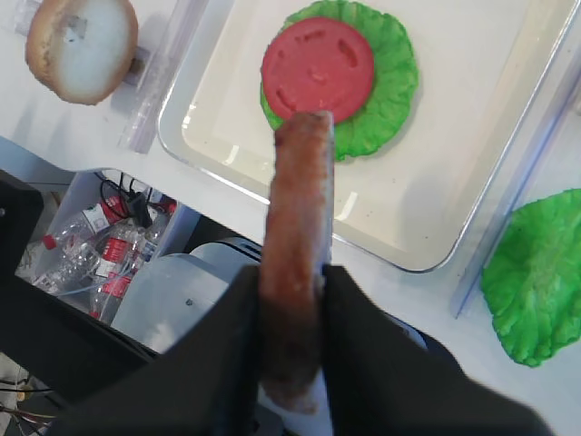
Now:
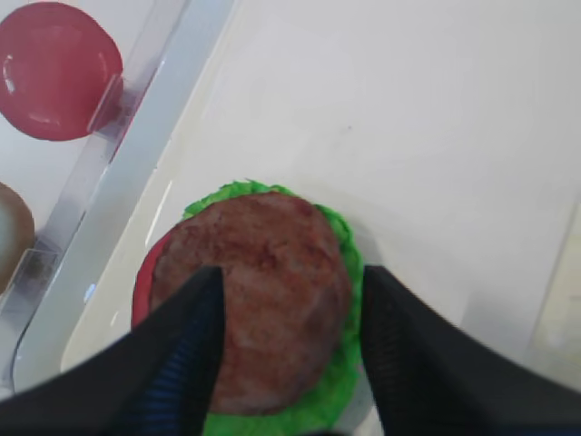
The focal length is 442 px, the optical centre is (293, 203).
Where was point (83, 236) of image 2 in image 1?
[197, 39]
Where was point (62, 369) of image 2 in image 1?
[182, 136]
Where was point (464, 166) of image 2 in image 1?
out of view
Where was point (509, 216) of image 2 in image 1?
[487, 24]
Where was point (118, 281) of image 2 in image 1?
[220, 75]
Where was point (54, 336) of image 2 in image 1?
[176, 113]
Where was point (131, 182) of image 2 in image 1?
[224, 0]
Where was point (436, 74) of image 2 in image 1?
out of view
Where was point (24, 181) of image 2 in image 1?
out of view
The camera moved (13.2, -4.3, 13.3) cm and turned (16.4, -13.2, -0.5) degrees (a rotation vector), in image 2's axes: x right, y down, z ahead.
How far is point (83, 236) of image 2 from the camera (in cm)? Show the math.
Match in image 1: (197, 39)
Lens distortion: small
Corrected for the turn = (197, 39) rotated by (-16.4, 13.2, 0.5) degrees = (304, 175)
Parallax in x = 304 − 83 = 221 px
Pixels from centre = 304 − 293 = 11 px
Depth = (focal length × move right − pixels from centre × move ahead) ÷ parallax = (442 × 13.2 − 11 × 13.3) ÷ 221 = (5834.4 − 146.3) ÷ 221 = 5688.1 ÷ 221 = 25.7 cm
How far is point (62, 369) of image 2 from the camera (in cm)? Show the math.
Match in image 1: (182, 136)
Lens distortion: small
Corrected for the turn = (182, 136) rotated by (-16.4, 13.2, 0.5) degrees = (287, 264)
Parallax in x = 287 − 62 = 225 px
Pixels from centre = 287 − 293 = -6 px
Depth = (focal length × move right − pixels from centre × move ahead) ÷ parallax = (442 × 13.2 − (-6) × 13.3) ÷ 225 = (5834.4 − (-79.8)) ÷ 225 = 5914.2 ÷ 225 = 26.3 cm
